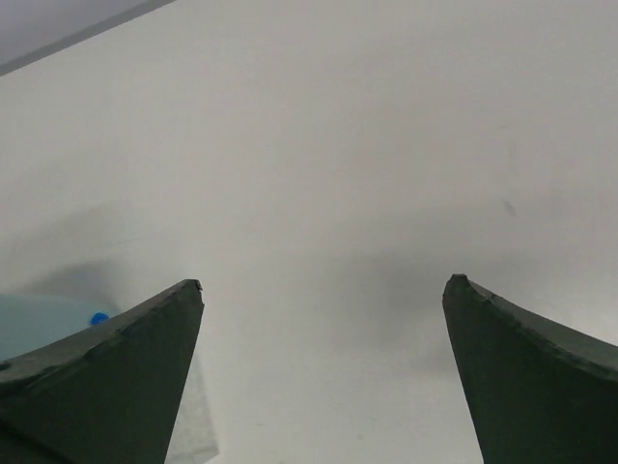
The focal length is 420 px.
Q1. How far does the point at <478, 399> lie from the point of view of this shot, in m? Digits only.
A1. 0.114

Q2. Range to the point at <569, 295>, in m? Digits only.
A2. 0.268

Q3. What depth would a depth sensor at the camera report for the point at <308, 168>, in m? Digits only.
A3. 0.359

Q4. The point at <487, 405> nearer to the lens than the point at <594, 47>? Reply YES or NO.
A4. YES.

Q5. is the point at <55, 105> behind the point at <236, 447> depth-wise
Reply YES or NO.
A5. YES.

